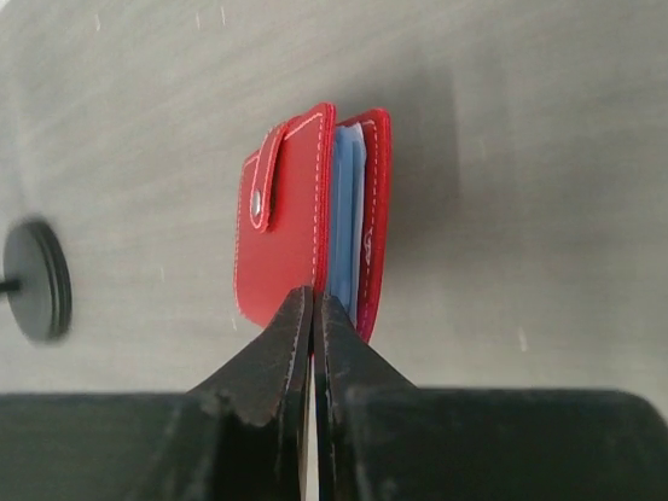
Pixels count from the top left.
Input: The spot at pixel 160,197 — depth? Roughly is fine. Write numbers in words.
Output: Thirty centimetres
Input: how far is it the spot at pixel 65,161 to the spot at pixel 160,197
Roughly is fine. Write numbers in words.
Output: Thirteen centimetres
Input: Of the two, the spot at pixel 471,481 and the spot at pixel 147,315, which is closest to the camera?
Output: The spot at pixel 471,481
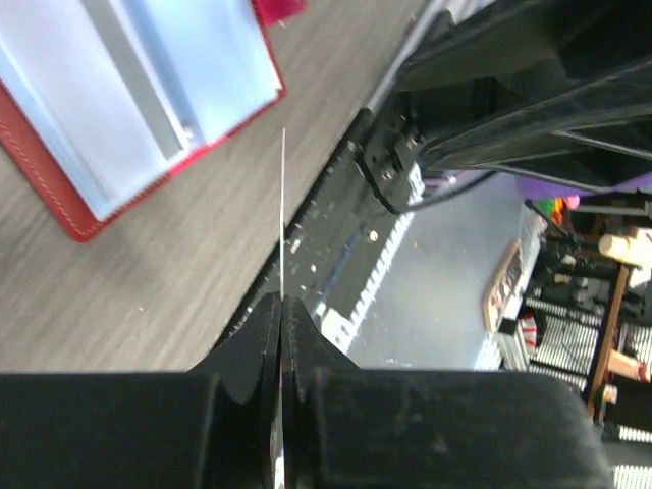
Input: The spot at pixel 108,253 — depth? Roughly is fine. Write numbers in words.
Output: Twenty centimetres
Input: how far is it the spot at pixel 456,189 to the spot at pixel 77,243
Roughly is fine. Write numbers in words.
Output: Forty-two centimetres
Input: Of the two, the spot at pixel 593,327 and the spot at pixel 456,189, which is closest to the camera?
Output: The spot at pixel 456,189
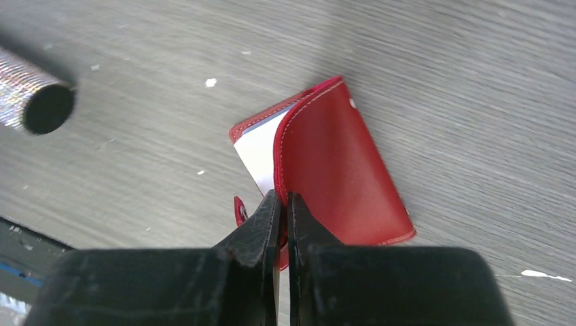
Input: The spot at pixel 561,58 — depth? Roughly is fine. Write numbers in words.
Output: Thirteen centimetres
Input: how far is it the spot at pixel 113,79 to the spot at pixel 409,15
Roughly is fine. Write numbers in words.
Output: Eighteen centimetres
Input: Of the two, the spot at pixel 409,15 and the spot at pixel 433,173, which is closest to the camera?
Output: The spot at pixel 409,15
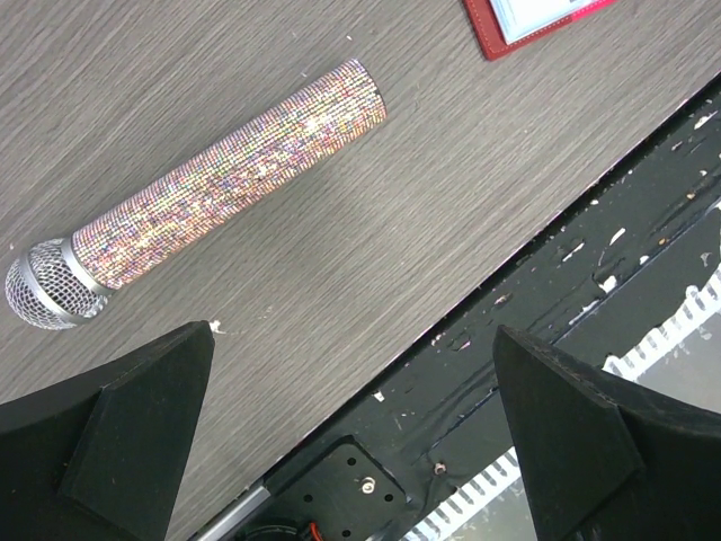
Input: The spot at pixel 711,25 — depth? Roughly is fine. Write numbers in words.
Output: Thirty-one centimetres
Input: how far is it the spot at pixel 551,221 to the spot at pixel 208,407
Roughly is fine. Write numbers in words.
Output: Twenty-six centimetres
